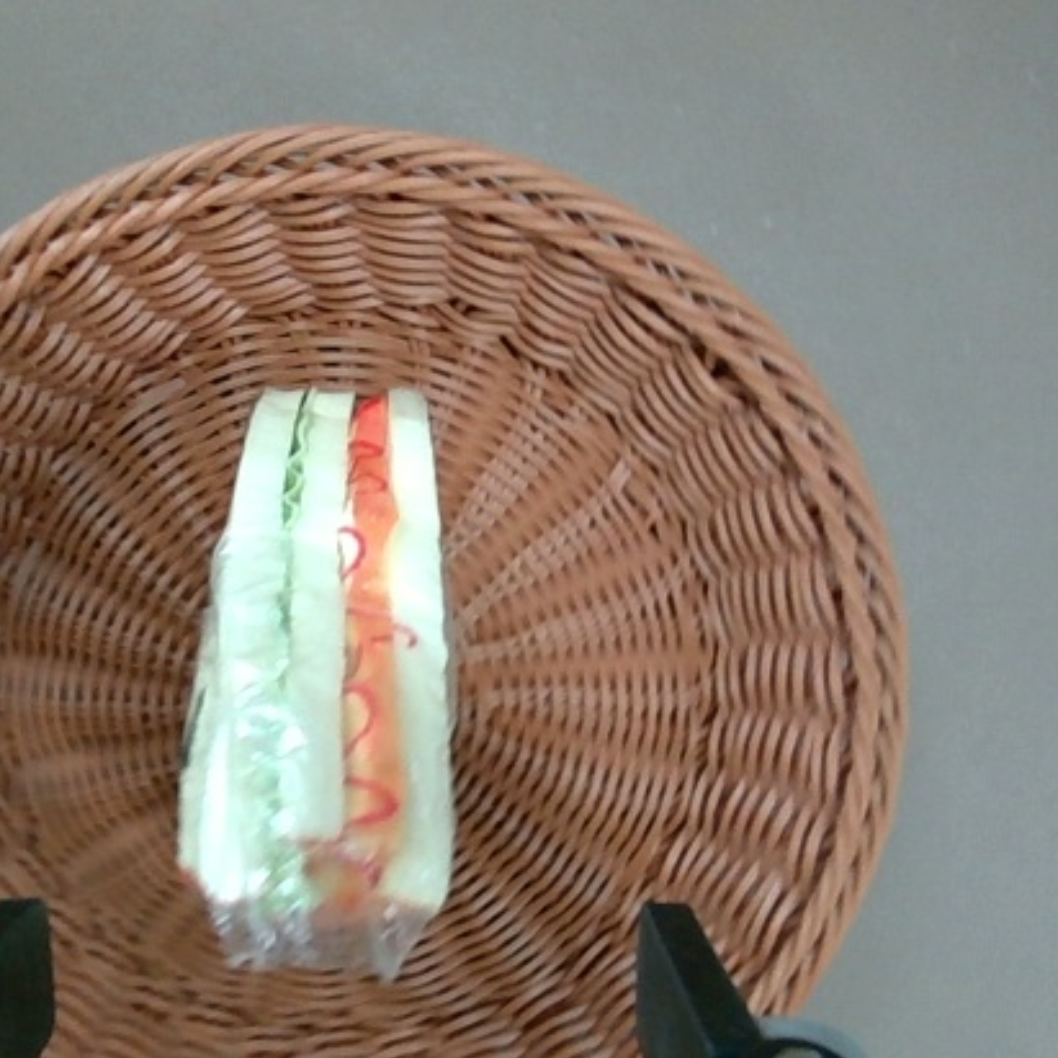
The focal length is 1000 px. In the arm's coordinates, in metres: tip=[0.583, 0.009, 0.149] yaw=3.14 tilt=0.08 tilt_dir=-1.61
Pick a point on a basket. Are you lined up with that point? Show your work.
Basket: pixel (678, 611)
Spot straight below the gripper: (363, 852)
Offset right in the picture ≈ 0.089 m
Offset up in the picture ≈ 0.035 m
Picture right, in the arm's axes = (cos(yaw), sin(yaw)) = (cos(3.14), sin(3.14)) = (-1.000, 0.002)
Picture up, in the arm's axes = (-sin(yaw), cos(yaw)) = (-0.002, -1.000)
Move = offset right × picture right + offset up × picture up = 0.089 × (-1.000, 0.002) + 0.035 × (-0.002, -1.000) = (-0.089, -0.035) m
New position = tip + move = (0.583, 0.009) + (-0.089, -0.035) = (0.494, -0.026) m
Length of the move = √((-0.089)² + (-0.035)²) = 0.096 m
Lined up (within 0.02 m)? 0.096 ≥ 0.02, so no
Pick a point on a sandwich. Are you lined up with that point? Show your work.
Sandwich: pixel (323, 675)
Spot straight below the gripper: (363, 852)
Offset right in the picture ≈ -0.009 m
Offset up in the picture ≈ 0.031 m
Picture right, in the arm's axes = (cos(yaw), sin(yaw)) = (cos(3.14), sin(3.14)) = (-1.000, 0.002)
Picture up, in the arm's axes = (-sin(yaw), cos(yaw)) = (-0.002, -1.000)
Move = offset right × picture right + offset up × picture up = -0.009 × (-1.000, 0.002) + 0.031 × (-0.002, -1.000) = (0.009, -0.031) m
New position = tip + move = (0.583, 0.009) + (0.009, -0.031) = (0.592, -0.022) m
Length of the move = √(0.009² + (-0.031)²) = 0.032 m
Lined up (within 0.02 m)? 0.032 ≥ 0.02, so no
